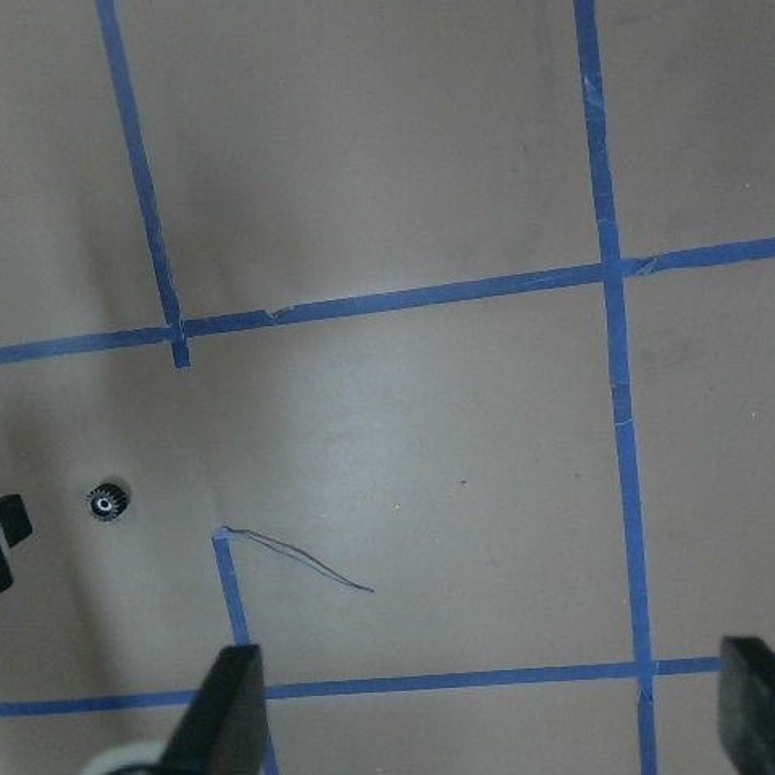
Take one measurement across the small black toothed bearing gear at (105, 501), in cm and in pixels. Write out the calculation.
Physical span ≈ 2.4 cm
Opposite edges: (92, 515), (120, 488)
Apparent span = sqrt((120 - 92)^2 + (515 - 488)^2) = 39 px
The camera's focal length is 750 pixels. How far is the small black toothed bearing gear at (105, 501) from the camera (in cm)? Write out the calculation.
Distance from the camera = focal length * physical span / apparent span = 750 * 2.4 / 39 = 46.2 cm
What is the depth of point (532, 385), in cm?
41.9
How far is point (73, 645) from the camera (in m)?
0.49
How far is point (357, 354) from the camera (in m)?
0.42
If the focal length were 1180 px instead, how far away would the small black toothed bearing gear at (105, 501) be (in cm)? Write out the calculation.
Distance from the camera = focal length * physical span / apparent span = 1180 * 2.4 / 39 = 72.6 cm
